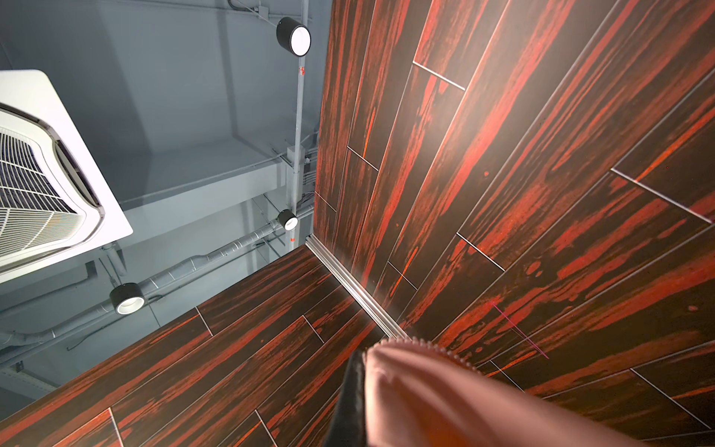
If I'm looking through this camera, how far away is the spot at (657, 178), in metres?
0.307 metres.

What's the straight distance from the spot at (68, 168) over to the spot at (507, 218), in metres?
1.934 metres.

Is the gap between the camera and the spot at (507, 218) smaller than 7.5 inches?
No.

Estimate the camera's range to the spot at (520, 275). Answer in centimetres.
47.3 centimetres.

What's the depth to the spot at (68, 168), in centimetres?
125.6 centimetres.

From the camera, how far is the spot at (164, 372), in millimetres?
630 millimetres.

